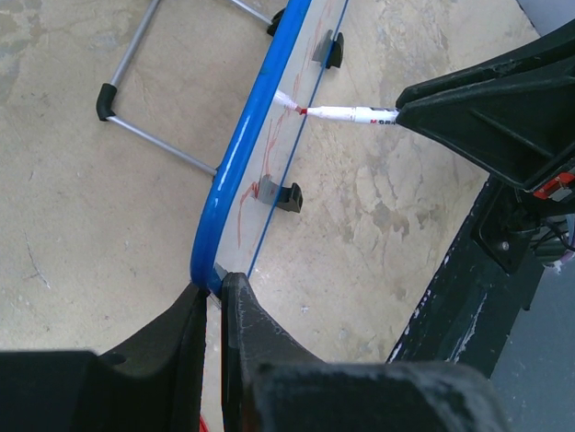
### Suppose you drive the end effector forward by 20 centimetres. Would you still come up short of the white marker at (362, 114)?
no

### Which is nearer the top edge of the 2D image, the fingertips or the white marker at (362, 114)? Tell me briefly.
The white marker at (362, 114) is closer to the top edge than the fingertips.

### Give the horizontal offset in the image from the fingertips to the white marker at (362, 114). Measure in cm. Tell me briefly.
8.0 centimetres right, roughly.

